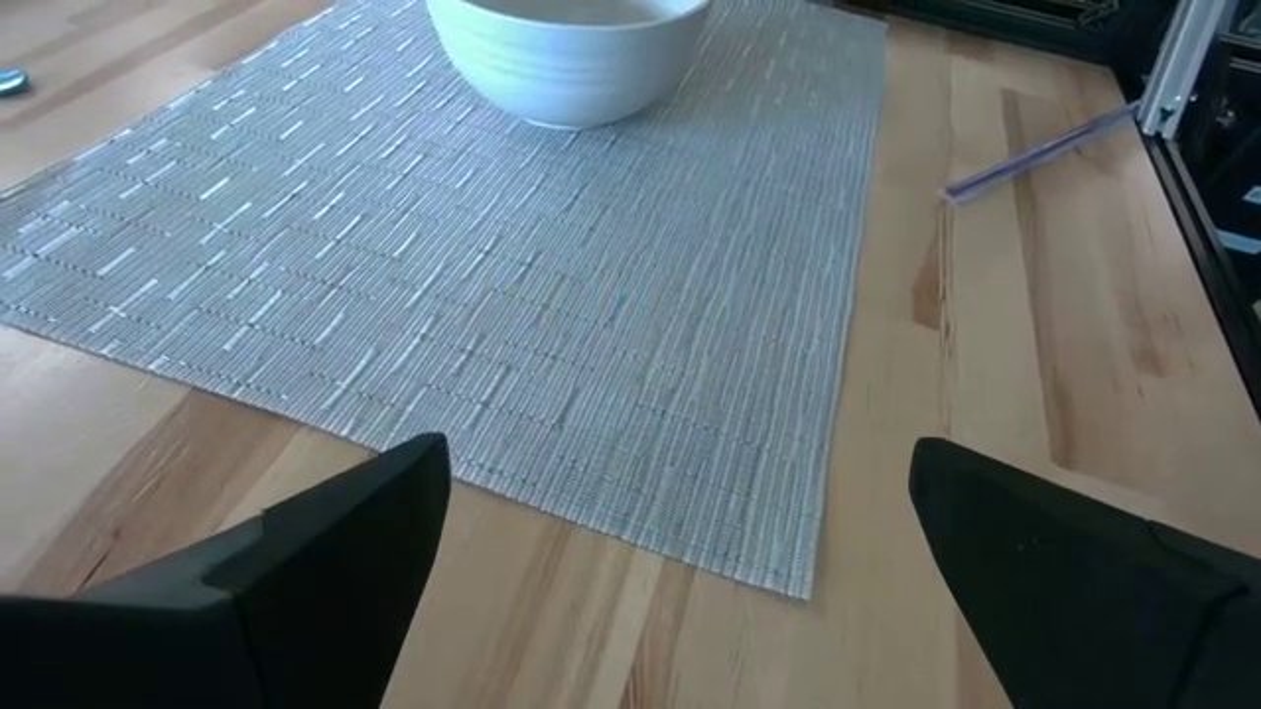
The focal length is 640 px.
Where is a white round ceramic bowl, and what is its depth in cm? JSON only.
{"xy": [572, 62], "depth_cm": 29.8}
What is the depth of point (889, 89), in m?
0.458
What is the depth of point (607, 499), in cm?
22.3
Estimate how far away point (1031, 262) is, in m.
0.341
